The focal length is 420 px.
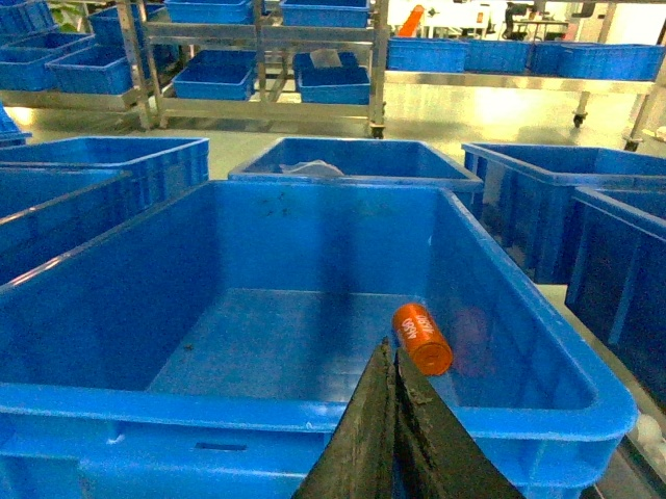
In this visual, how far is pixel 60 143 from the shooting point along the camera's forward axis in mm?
925

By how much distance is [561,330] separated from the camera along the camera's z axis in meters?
0.214

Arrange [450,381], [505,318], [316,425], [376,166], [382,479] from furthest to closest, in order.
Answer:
[376,166]
[450,381]
[505,318]
[316,425]
[382,479]

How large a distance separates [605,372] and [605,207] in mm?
392

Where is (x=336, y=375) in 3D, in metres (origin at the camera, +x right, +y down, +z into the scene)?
(-0.004, 0.124, 0.441)

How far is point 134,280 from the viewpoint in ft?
1.207

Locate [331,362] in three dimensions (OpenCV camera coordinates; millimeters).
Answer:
(-10, 114, 460)

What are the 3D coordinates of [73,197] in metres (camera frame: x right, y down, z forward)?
(-0.288, -0.067, 0.449)

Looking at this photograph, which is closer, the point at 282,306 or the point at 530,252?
the point at 282,306

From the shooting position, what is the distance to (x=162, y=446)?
0.165 meters

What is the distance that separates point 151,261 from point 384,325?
27.8 cm

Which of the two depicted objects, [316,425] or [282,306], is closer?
[316,425]

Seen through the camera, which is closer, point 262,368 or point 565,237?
point 262,368

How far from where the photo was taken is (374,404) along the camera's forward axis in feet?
0.252

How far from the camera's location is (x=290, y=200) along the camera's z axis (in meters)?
0.551

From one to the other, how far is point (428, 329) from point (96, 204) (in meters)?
0.406

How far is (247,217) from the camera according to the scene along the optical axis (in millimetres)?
562

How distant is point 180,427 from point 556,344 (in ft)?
0.577

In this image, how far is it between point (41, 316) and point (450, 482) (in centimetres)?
28.7

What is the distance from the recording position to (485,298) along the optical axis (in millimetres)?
315

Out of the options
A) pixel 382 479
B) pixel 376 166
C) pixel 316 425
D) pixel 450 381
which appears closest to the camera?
pixel 382 479

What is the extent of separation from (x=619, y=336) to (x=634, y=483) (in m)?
0.219

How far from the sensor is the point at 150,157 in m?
0.714
